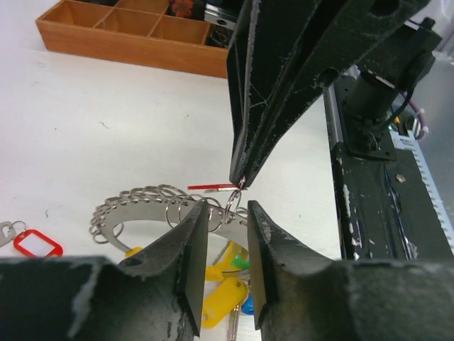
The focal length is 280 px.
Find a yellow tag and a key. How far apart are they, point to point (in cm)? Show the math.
Yellow tag: at (230, 294), depth ≈ 24.2 cm
Key: at (5, 238), depth ≈ 25.5 cm
Gap in the image plane ≈ 21.5 cm
Depth gap = 25.5 - 24.2 = 1.3 cm
Total distance = √(gap in the image plane² + depth gap²) = √(21.5² + 1.3²) = 21.5 cm
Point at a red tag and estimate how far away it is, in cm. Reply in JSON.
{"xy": [30, 243], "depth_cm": 25.3}
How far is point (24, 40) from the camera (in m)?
0.460
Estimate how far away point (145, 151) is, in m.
0.341
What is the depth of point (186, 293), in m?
0.074
